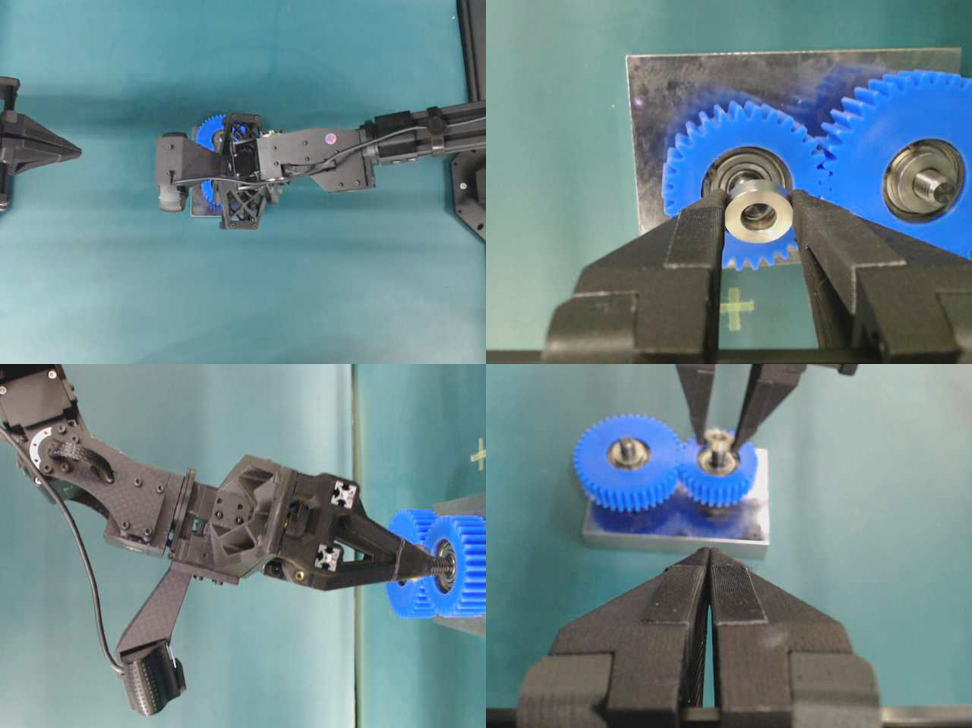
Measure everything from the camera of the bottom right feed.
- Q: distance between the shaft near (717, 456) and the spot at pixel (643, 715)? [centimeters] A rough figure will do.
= 28
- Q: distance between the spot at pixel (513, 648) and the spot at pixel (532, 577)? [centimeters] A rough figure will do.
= 6
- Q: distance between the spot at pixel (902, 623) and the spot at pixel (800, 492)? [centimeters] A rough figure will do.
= 14
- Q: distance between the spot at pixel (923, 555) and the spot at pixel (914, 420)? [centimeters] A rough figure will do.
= 16
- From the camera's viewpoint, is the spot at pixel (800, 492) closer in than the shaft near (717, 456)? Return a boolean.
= False
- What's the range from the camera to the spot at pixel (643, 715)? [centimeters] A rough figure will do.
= 9
